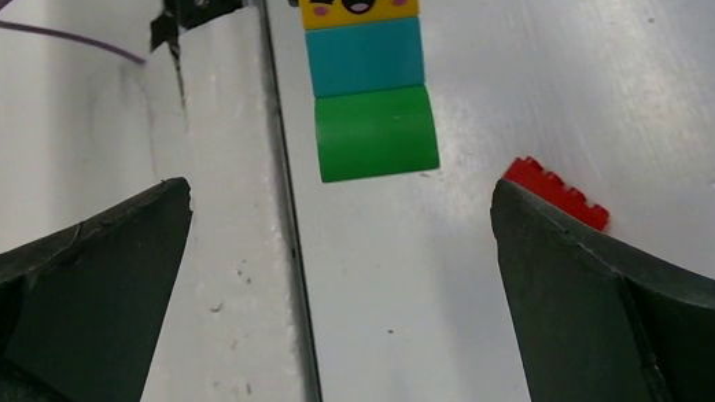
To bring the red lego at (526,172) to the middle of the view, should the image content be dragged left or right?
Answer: left
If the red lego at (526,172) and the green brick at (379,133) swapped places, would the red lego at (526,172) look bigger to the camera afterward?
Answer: yes
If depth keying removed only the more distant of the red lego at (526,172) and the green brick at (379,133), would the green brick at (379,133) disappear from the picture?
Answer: no
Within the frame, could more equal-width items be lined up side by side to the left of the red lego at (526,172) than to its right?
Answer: yes
